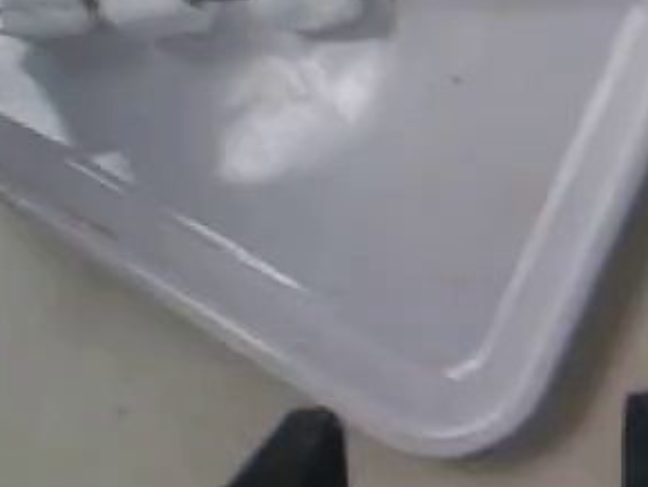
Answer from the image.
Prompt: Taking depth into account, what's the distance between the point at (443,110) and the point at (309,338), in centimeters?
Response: I'd say 6.5 centimeters.

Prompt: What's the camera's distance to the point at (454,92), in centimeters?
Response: Looks like 26.0 centimeters.

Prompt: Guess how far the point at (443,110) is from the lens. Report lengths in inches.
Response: Close to 10.3 inches.

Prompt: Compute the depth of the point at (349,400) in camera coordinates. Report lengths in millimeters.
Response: Approximately 268 millimeters.

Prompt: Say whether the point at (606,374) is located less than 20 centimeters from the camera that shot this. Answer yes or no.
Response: no

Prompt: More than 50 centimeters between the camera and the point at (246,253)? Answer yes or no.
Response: no

